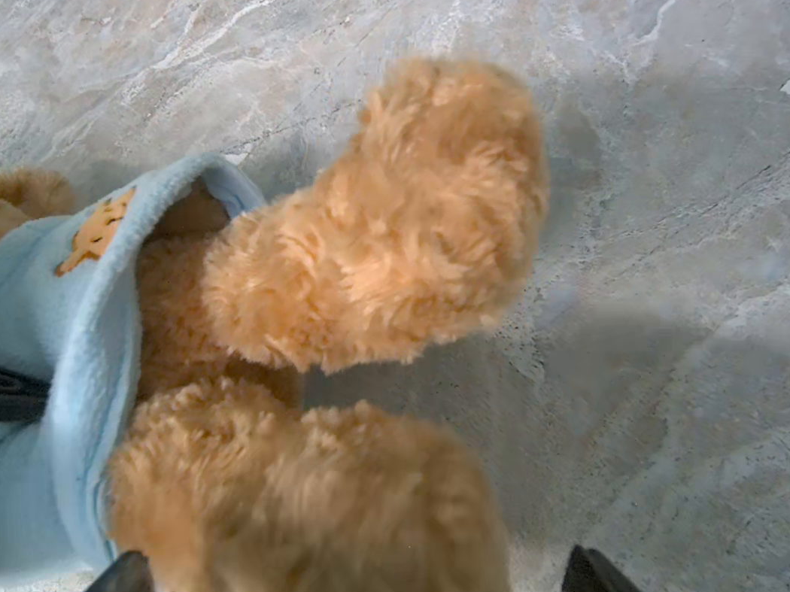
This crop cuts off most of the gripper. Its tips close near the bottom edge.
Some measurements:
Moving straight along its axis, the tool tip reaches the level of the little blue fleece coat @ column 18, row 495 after 3.9 cm.
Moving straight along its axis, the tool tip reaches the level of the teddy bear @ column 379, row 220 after 4.6 cm.
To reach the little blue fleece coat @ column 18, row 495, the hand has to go left.
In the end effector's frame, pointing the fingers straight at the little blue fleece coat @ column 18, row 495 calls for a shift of 9.1 cm to the left and 2.2 cm down.
